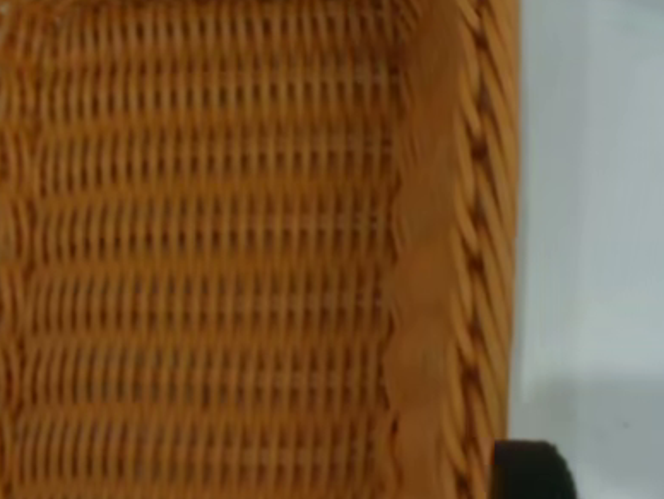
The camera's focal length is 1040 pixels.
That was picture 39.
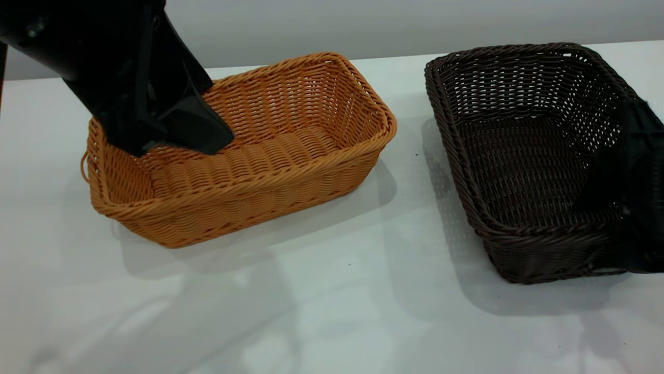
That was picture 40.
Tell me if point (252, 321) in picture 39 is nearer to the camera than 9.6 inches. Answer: No
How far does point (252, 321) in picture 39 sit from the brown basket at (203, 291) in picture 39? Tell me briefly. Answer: Close to 0.7 inches.
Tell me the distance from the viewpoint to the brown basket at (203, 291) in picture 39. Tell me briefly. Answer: It's 12.7 inches away.
